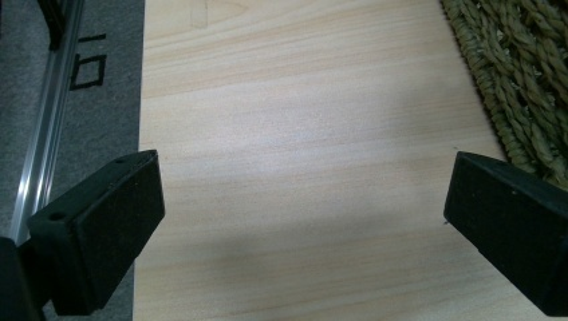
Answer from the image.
Of the pair the metal rail at column 40, row 134 and the point at column 184, row 257, the one farther out is the metal rail at column 40, row 134.
In this image, the depth of the point at column 454, row 241 is roughly 11.3 centimetres.
Relative to the camera, the point at column 166, row 293 sits at a depth of 11.5 centimetres.
The depth of the point at column 456, row 254 is 11.1 centimetres.
The picture puts the point at column 296, row 270 at a depth of 11.4 centimetres.
The point at column 229, row 207 appears at a camera distance of 12.5 centimetres.
The camera is separated from the point at column 154, row 293 by 11.6 centimetres.
